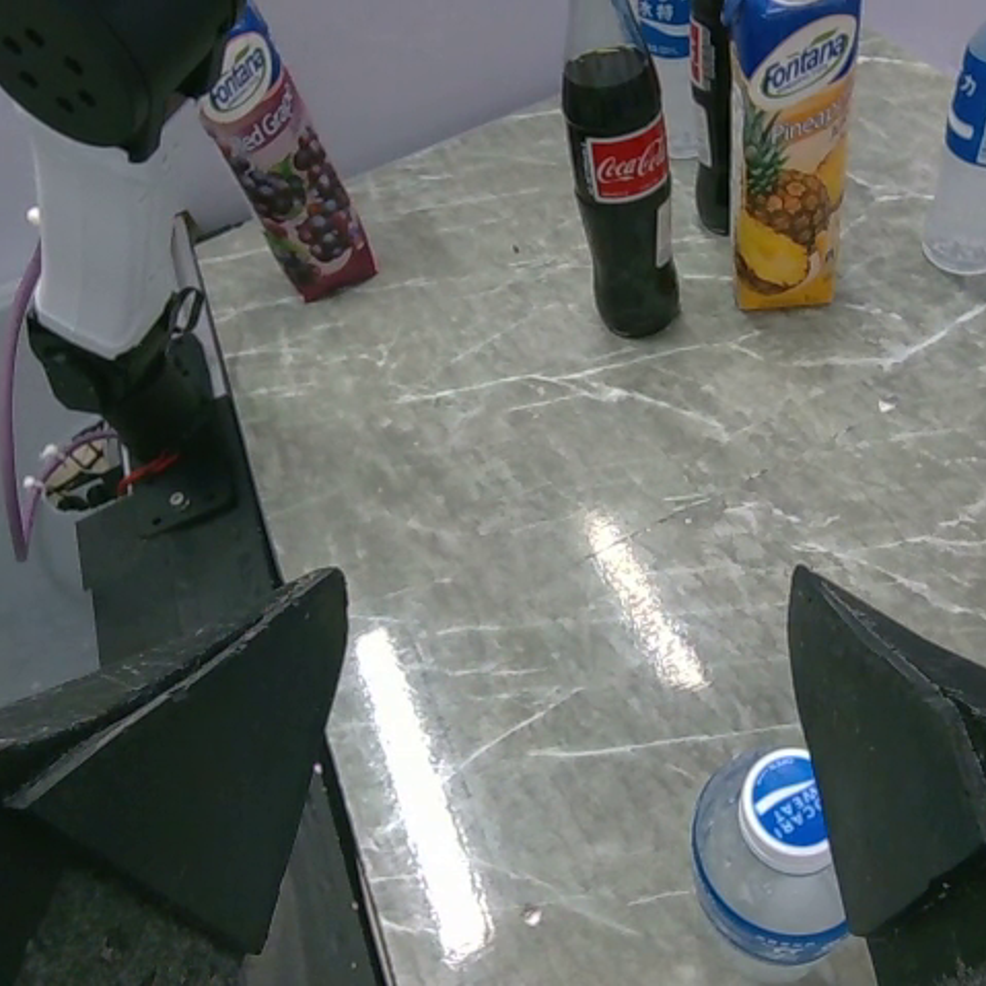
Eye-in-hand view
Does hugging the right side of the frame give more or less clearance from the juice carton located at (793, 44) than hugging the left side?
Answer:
less
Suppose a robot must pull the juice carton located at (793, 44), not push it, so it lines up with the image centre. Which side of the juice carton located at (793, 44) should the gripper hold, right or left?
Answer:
left
